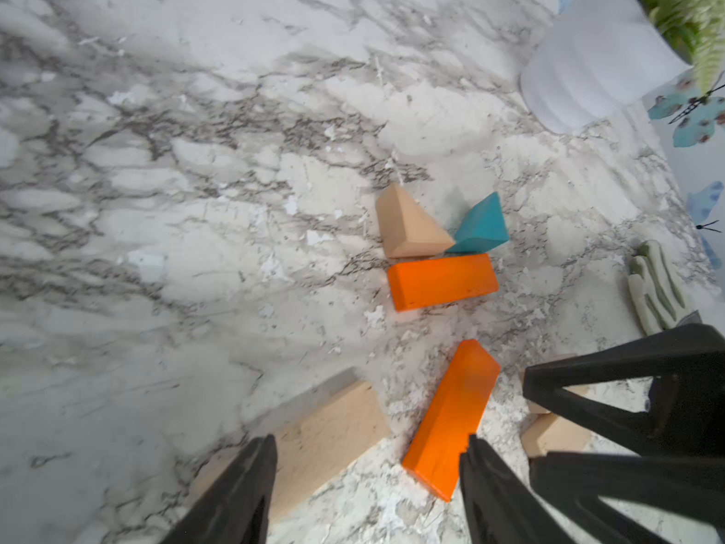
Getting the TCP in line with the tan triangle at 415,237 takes 0.032 m right and 0.018 m up.
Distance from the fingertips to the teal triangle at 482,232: 0.173 m.
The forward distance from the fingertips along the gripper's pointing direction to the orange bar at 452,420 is 0.066 m.
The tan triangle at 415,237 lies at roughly 0.195 m from the camera.
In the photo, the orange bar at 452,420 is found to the right of the gripper.
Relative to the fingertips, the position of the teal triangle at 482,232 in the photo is higher.
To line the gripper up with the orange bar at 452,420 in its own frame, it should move 0.053 m right and 0.071 m down.
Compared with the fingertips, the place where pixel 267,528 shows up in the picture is lower.
